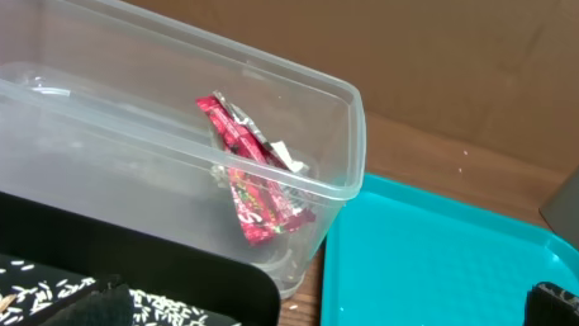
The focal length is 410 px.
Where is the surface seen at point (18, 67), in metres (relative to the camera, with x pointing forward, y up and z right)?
(0.395, 0.087, -0.245)

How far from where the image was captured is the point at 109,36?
392mm

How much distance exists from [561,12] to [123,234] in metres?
0.594

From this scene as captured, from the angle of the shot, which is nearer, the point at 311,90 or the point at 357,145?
the point at 357,145

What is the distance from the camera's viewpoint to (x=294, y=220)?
0.840ft

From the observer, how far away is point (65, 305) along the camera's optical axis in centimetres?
8.0

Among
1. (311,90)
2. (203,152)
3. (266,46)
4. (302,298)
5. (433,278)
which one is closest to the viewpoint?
(203,152)

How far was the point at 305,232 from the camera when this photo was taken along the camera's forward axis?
0.858 feet

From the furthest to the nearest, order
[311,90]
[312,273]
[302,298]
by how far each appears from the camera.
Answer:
1. [311,90]
2. [312,273]
3. [302,298]

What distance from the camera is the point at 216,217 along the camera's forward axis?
0.863 ft

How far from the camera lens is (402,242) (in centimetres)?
38.5

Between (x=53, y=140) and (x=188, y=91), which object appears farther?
(x=188, y=91)

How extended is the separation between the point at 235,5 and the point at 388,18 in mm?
209

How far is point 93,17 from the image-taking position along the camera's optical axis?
0.385 meters

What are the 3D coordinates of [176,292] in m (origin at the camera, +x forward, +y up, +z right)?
(0.269, -0.081, -0.070)

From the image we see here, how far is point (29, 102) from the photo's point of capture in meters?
0.233

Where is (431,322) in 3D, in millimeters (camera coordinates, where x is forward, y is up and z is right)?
(313, -125, 111)

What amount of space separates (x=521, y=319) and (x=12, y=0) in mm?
511

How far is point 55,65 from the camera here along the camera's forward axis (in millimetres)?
414

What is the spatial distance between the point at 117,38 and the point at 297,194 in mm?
260

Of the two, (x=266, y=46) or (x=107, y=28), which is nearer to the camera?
(x=107, y=28)

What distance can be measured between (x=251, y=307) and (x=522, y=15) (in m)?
0.522

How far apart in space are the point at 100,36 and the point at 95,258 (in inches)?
8.85
